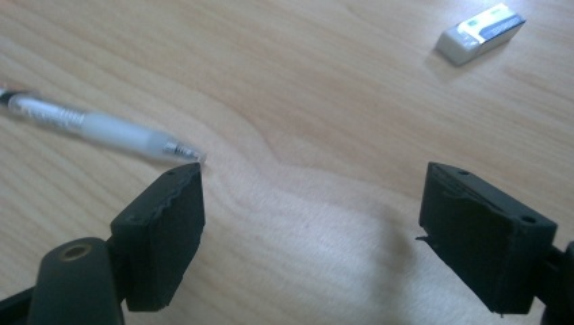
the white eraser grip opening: 2 cm
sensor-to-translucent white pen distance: 12 cm
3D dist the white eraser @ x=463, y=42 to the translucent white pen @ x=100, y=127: 17 cm
